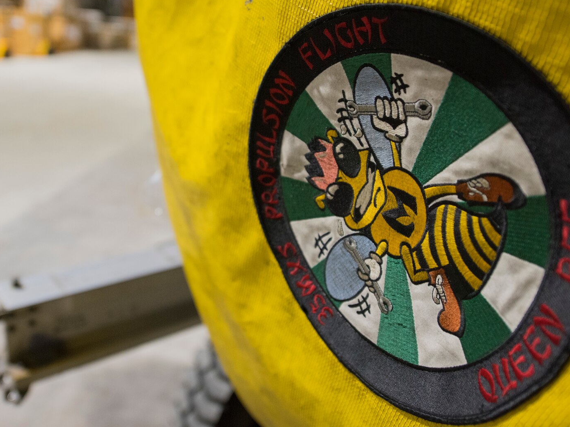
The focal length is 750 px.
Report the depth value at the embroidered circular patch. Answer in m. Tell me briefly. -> 0.180 m from the camera.
